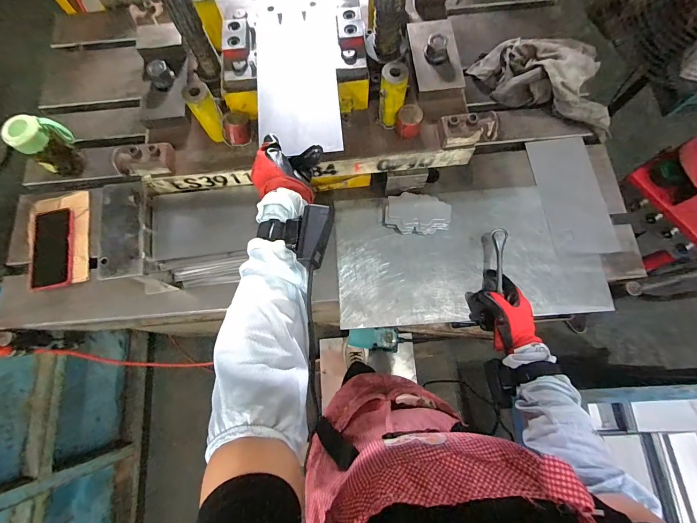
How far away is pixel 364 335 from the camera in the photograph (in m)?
1.32

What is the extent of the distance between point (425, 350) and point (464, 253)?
836 mm

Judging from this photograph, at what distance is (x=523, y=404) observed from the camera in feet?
1.60

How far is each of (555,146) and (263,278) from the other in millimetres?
683

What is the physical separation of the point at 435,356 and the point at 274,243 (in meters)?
1.18

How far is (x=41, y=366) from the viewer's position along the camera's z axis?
102.6cm

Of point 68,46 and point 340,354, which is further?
point 340,354

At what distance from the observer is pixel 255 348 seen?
0.33m

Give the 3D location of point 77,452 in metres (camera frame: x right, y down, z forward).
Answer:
(-0.919, 0.650, 1.139)

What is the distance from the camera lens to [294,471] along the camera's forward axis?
0.27 m

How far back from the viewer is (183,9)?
18.44 inches

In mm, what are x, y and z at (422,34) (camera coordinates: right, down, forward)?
(137, -417, 614)

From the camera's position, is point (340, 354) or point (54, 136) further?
point (340, 354)

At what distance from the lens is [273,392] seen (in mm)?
301

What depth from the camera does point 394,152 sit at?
57.1 cm

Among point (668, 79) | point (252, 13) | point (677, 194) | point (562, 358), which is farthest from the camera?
point (668, 79)

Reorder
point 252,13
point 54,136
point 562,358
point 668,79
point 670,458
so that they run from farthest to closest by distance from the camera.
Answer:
point 668,79, point 562,358, point 670,458, point 54,136, point 252,13

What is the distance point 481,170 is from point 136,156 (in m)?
0.64

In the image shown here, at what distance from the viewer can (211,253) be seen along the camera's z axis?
587 mm

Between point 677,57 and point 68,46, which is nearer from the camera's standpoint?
point 68,46

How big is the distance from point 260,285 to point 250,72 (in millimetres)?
360

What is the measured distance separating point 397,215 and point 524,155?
12.35 inches

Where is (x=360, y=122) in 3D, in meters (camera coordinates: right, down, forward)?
(0.021, -0.243, 0.586)
